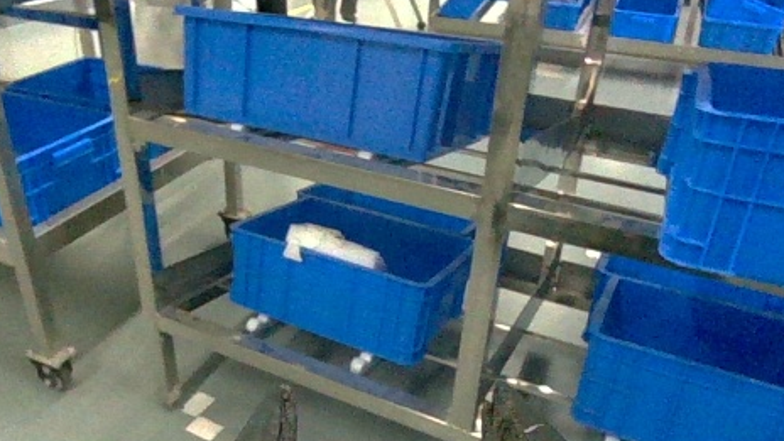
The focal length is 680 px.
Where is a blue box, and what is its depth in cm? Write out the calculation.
Location: (404, 95)
Opposite edges: (324, 140), (340, 26)
Apparent size = sqrt((340 - 324)^2 + (140 - 26)^2) = 115 px
Real size ≈ 16.9 cm
Depth = focal length * real size / apparent size = 680 * 16.9 / 115 = 99.9 cm
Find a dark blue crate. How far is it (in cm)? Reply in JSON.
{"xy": [389, 311], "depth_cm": 121.7}
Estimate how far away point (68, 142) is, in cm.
144.4
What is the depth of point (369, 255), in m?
1.243
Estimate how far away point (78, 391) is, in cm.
155.6
